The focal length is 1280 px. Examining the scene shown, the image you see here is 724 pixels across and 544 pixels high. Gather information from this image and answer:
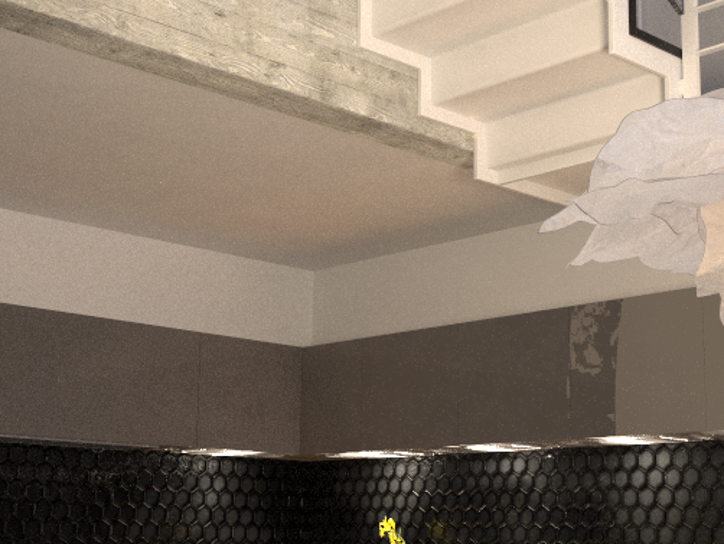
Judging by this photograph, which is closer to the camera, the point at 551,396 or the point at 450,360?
the point at 551,396

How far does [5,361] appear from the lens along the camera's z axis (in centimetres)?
516

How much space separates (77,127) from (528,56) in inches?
62.7

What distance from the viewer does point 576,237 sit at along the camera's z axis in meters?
5.57

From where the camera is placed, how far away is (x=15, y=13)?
3.53m

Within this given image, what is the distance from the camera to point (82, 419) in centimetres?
536

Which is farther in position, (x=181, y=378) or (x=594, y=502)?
(x=181, y=378)

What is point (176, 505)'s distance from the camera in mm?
6024

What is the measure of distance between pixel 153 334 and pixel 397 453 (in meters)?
1.24

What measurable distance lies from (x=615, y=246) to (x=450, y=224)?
386 centimetres

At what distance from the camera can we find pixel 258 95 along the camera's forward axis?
13.6ft

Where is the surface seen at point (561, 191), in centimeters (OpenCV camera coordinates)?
(78, -31, 499)

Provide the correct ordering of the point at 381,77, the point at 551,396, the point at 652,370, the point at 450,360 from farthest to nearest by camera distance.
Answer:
the point at 450,360, the point at 551,396, the point at 652,370, the point at 381,77

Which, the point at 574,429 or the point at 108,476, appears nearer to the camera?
the point at 574,429

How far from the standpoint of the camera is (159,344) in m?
5.68

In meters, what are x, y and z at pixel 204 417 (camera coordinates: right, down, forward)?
(-0.72, 0.66, 5.79)

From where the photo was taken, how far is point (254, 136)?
458cm

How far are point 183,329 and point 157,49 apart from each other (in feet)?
7.24

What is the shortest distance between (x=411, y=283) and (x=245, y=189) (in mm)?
1294

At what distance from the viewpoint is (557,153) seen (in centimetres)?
451

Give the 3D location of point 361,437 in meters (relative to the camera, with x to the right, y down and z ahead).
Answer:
(0.00, 0.76, 5.85)

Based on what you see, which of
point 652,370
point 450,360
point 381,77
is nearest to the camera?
point 381,77

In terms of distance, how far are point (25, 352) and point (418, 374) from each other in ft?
5.54
